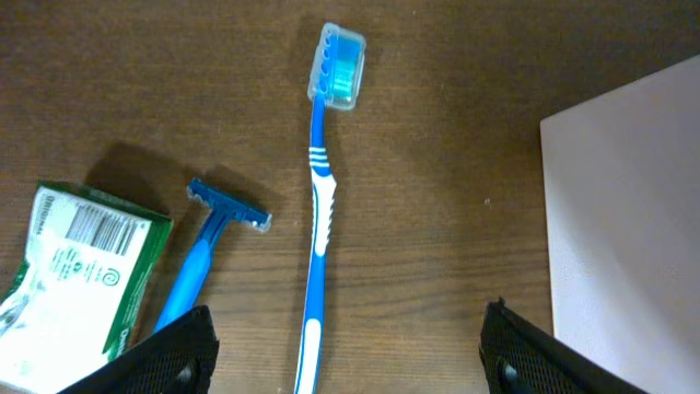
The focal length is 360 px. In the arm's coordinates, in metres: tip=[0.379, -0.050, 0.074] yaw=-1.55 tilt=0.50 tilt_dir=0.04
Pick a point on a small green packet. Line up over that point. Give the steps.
Small green packet: pixel (95, 236)
Spot straight below the gripper: (350, 272)
Gap right in the picture ~ -0.108 m
Gap up in the picture ~ 0.019 m
Picture right, in the arm's axes = (cos(yaw), sin(yaw)) = (cos(-1.55), sin(-1.55)) = (0.021, -1.000)
Picture up, in the arm's axes = (-sin(yaw), cos(yaw)) = (1.000, 0.021)
Move = gap right * picture right + gap up * picture up = -0.108 * (0.021, -1.000) + 0.019 * (1.000, 0.021) = (0.017, 0.108) m
New position = tip + move = (0.379, -0.050) + (0.017, 0.108) = (0.396, 0.058) m
Distance to move = sqrt(0.017**2 + 0.108**2) = 0.109 m
Already lined up (within 0.02 m)? 0.109 >= 0.02, so no
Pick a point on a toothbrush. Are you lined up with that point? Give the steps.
Toothbrush: pixel (339, 59)
Spot straight below the gripper: (350, 272)
Gap right in the picture ~ -0.006 m
Gap up in the picture ~ 0.101 m
Picture right, in the arm's axes = (cos(yaw), sin(yaw)) = (cos(-1.55), sin(-1.55)) = (0.021, -1.000)
Picture up, in the arm's axes = (-sin(yaw), cos(yaw)) = (1.000, 0.021)
Move = gap right * picture right + gap up * picture up = -0.006 * (0.021, -1.000) + 0.101 * (1.000, 0.021) = (0.101, 0.008) m
New position = tip + move = (0.379, -0.050) + (0.101, 0.008) = (0.480, -0.042) m
Distance to move = sqrt(0.101**2 + 0.008**2) = 0.101 m
Lined up (within 0.02 m)? 0.101 >= 0.02, so no
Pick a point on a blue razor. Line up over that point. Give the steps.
Blue razor: pixel (230, 209)
Spot straight below the gripper: (350, 272)
Gap right in the picture ~ -0.056 m
Gap up in the picture ~ 0.031 m
Picture right, in the arm's axes = (cos(yaw), sin(yaw)) = (cos(-1.55), sin(-1.55)) = (0.021, -1.000)
Picture up, in the arm's axes = (-sin(yaw), cos(yaw)) = (1.000, 0.021)
Move = gap right * picture right + gap up * picture up = -0.056 * (0.021, -1.000) + 0.031 * (1.000, 0.021) = (0.030, 0.057) m
New position = tip + move = (0.379, -0.050) + (0.030, 0.057) = (0.409, 0.007) m
Distance to move = sqrt(0.030**2 + 0.057**2) = 0.064 m
Already lined up (within 0.02 m)? 0.064 >= 0.02, so no
